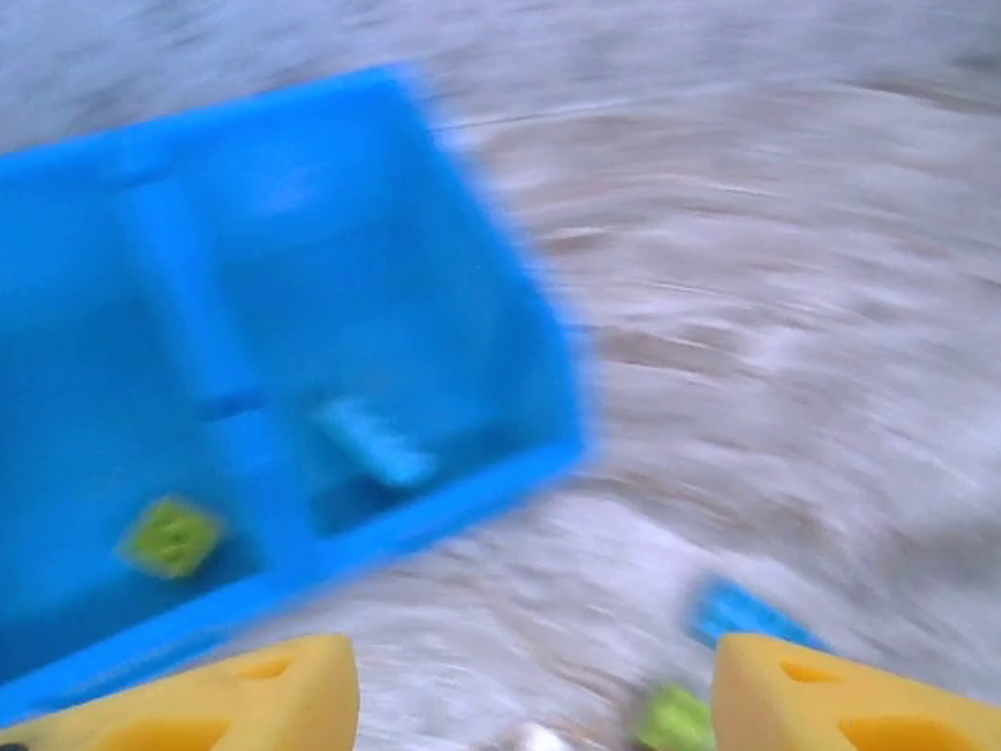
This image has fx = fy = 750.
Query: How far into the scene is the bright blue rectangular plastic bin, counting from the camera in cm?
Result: 41.5
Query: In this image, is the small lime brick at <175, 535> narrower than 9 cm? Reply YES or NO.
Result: YES.
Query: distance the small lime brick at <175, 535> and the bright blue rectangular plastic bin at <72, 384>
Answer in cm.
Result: 12.5
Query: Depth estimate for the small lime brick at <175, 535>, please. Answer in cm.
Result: 36.0
